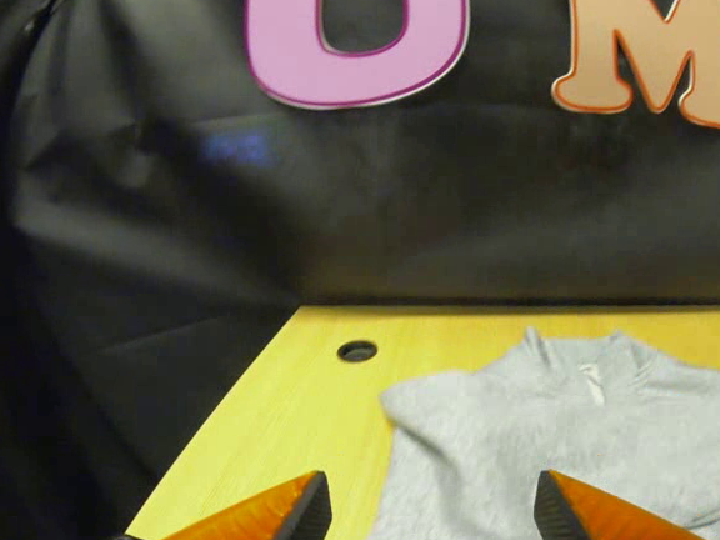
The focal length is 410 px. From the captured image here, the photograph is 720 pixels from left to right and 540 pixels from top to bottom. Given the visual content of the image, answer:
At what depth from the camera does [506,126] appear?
0.42 meters

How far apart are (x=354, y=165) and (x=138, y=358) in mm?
474

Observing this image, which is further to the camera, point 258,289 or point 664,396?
point 258,289

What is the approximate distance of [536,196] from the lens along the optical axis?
1.509ft

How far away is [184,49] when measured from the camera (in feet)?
1.37

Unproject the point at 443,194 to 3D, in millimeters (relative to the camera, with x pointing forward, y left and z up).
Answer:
(480, -100, 108)

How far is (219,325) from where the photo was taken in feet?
1.92

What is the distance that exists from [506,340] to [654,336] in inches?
8.15

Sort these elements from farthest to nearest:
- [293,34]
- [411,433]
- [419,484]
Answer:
[293,34] > [411,433] > [419,484]

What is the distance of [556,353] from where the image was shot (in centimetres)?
38.6

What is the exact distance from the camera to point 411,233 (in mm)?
515

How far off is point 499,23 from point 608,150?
22.4 cm

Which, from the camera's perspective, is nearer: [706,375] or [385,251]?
[706,375]

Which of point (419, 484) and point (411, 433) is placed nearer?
point (419, 484)

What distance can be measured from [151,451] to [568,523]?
798 mm

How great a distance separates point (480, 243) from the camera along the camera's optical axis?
50.5 centimetres

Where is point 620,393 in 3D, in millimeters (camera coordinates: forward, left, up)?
(303, -244, -130)

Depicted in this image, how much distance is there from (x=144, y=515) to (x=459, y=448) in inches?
11.67

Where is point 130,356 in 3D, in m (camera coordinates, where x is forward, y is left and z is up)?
(0.568, 0.385, -0.145)

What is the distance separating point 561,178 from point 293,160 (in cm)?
33.5

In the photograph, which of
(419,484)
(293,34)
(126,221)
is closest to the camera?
(419,484)

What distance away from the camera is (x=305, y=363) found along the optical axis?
1.594 ft

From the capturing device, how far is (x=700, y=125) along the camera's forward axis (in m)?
0.35
